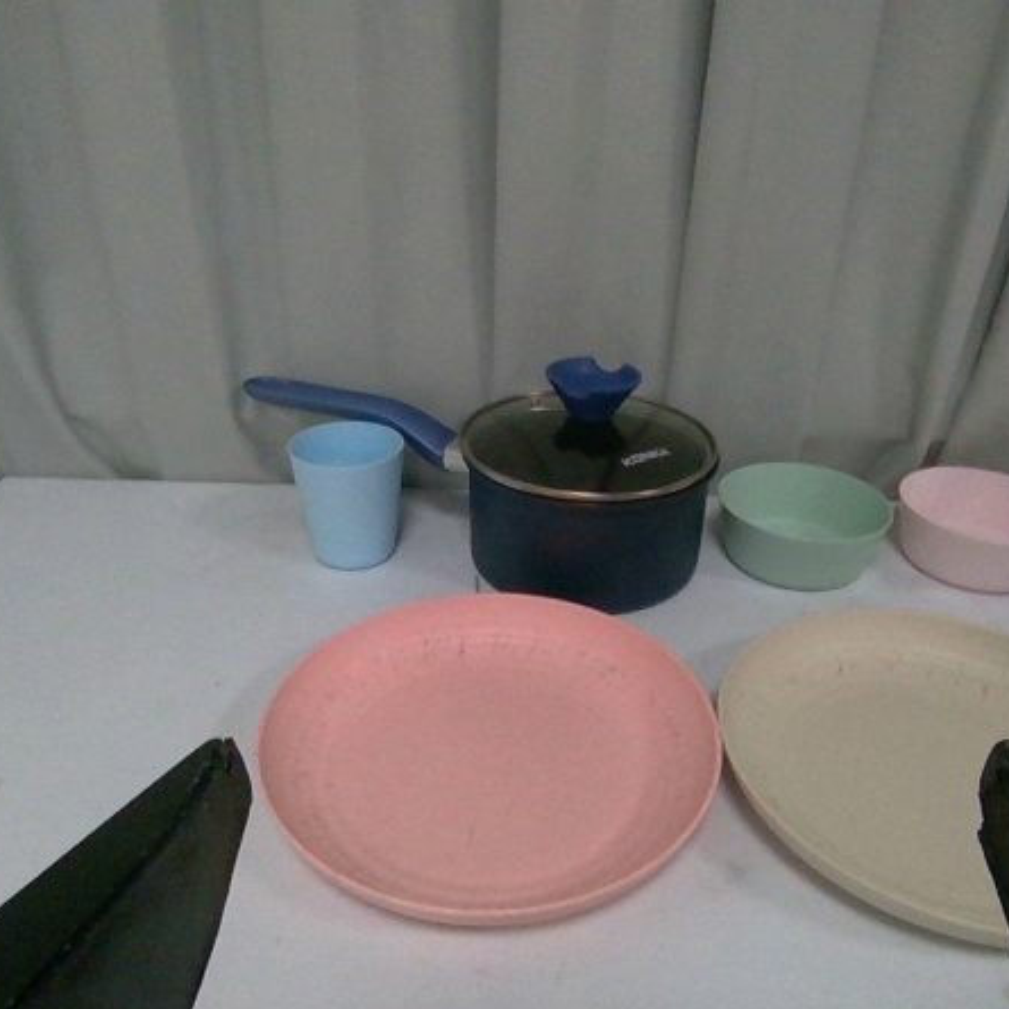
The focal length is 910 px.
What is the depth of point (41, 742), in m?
0.474
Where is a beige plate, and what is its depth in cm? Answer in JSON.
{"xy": [862, 719], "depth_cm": 49.0}
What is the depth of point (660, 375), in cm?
65.7
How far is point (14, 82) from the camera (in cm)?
55.0
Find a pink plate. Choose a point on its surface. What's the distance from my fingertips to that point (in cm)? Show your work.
Where the fingertips would meet: at (591, 748), depth ~ 10.2 cm
Pink plate: at (484, 758), depth ~ 46.1 cm
Forward = object depth - fingertip depth = 46.1 - 10.2 = 35.9 cm
Right of the fingertips ~ -2.3 cm
Down from the fingertips ~ 8.1 cm
Distance = sqrt(forward**2 + right**2 + down**2) = sqrt(35.9**2 + (-2.3)**2 + 8.1**2) = 36.9 cm
